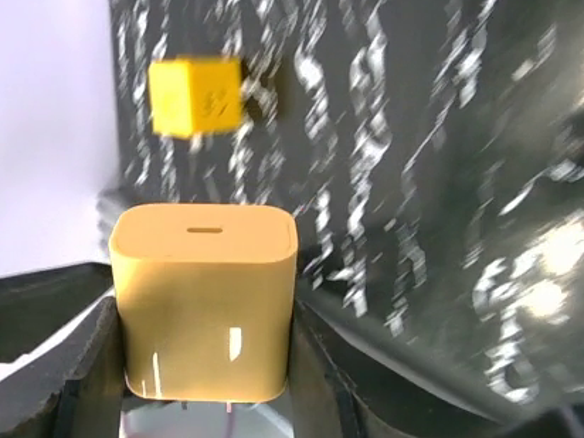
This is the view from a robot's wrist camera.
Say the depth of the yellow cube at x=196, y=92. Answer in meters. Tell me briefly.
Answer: In this image, the depth of the yellow cube at x=196, y=92 is roughly 0.454 meters.
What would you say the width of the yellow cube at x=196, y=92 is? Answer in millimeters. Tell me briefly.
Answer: The physical width of the yellow cube at x=196, y=92 comes out to 78 millimeters.
